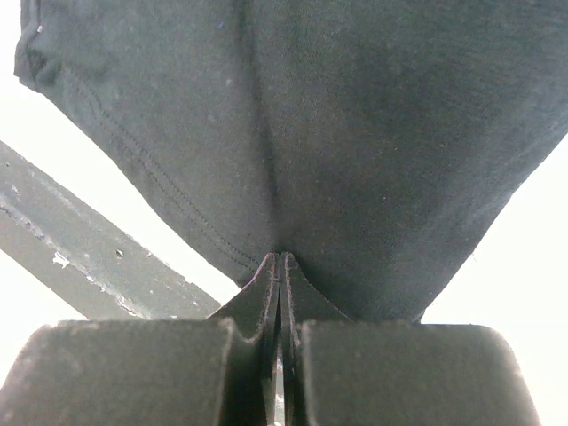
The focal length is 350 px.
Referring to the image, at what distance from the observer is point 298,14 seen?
0.097m

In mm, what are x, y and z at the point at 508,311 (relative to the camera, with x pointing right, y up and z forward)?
(78, -33, 121)

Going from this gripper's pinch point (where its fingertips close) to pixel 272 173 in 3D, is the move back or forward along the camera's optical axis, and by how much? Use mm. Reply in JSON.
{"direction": "back", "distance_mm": 22}

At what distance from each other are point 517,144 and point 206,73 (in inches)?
3.93

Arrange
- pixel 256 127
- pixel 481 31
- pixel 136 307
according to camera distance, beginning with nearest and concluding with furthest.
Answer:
pixel 481 31 < pixel 256 127 < pixel 136 307

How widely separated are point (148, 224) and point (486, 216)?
6.06 inches

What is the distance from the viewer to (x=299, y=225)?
131 mm

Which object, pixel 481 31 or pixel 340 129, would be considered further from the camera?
pixel 340 129

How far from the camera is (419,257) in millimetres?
116

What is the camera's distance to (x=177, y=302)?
0.206 m

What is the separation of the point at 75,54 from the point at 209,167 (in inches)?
3.06

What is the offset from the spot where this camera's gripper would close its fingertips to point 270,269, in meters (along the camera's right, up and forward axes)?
(-0.004, 0.001, -0.028)

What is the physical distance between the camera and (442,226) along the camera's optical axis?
0.354 feet

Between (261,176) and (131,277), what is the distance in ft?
0.432

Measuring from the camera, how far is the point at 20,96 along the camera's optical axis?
0.178 m

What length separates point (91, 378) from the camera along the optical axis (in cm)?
3.1

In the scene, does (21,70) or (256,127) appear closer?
(256,127)

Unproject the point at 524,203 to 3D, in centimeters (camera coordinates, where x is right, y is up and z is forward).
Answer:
(7.1, 0.4, 10.2)

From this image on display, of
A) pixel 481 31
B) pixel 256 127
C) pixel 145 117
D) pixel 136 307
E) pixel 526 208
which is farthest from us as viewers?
pixel 136 307

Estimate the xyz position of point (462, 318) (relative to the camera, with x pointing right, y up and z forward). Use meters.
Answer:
(0.067, -0.038, 0.129)

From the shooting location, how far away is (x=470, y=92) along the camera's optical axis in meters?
0.084

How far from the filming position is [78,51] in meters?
0.147

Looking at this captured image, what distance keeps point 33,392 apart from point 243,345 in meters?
0.021

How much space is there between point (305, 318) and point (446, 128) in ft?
0.199

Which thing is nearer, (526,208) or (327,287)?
(526,208)

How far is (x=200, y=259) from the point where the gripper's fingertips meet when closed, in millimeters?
51

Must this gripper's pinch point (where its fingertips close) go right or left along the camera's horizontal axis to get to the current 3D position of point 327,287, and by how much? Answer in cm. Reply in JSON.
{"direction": "right", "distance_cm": 1.8}
